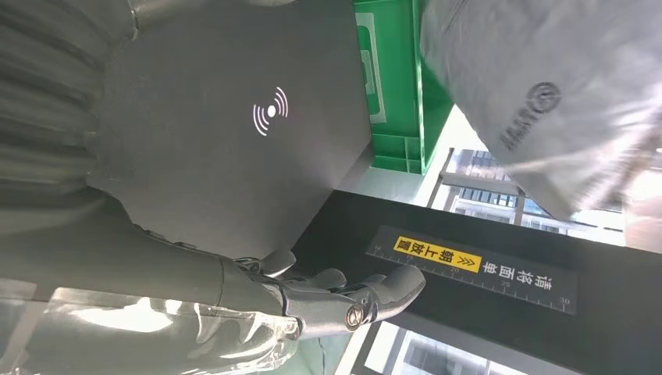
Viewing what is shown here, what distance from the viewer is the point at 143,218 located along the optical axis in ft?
0.762

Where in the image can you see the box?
(398,94)

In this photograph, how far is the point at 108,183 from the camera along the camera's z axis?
0.683 feet

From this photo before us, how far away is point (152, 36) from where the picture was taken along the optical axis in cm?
21.7

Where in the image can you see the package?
(546,94)

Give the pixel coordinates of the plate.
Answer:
(268,113)
